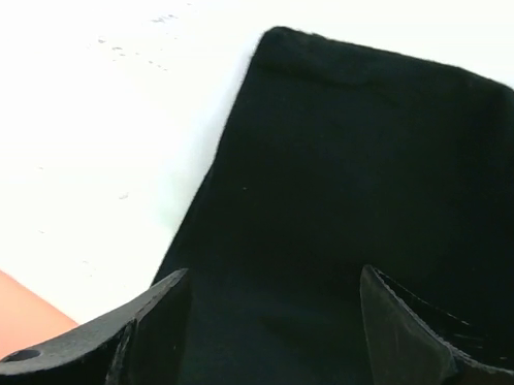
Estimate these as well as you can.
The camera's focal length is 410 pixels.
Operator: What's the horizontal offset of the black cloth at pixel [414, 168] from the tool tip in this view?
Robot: Right 1.8 in
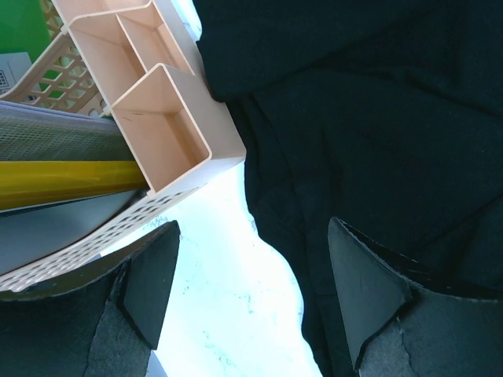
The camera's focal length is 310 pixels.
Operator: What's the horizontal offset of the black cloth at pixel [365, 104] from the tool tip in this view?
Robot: Right 3.6 in
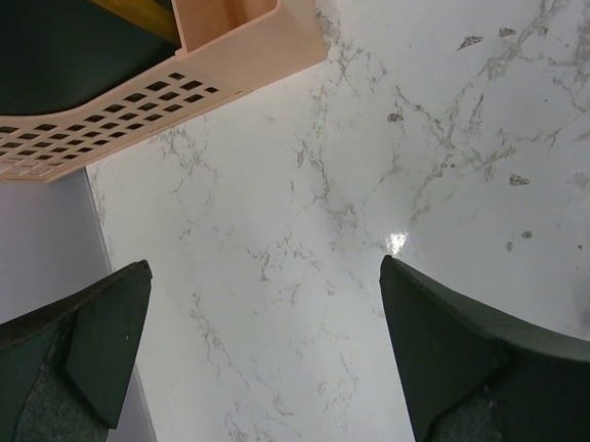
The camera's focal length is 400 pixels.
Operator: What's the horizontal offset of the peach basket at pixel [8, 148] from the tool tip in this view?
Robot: Left 7.9 in
